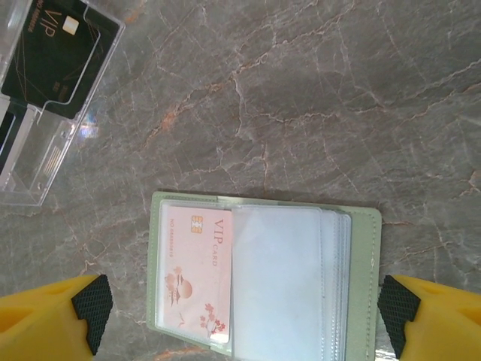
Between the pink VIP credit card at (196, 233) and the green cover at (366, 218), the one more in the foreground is the green cover.
